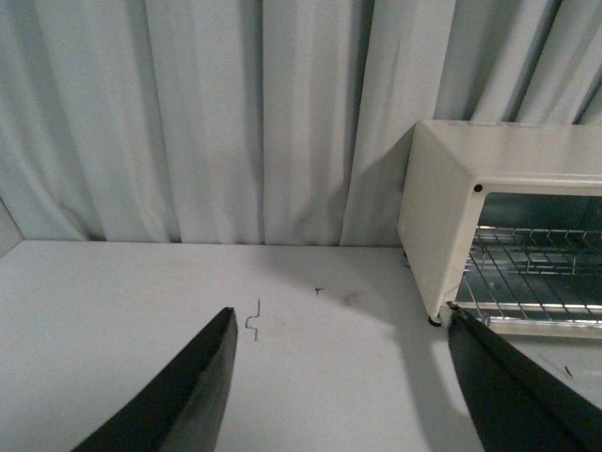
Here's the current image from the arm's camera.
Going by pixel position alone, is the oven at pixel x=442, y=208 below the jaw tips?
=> no
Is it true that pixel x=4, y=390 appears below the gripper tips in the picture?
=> yes
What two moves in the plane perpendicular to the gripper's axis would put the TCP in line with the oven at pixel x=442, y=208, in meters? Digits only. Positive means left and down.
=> (-0.141, 0.108)
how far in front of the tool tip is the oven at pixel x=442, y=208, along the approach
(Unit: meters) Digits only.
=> 0.277
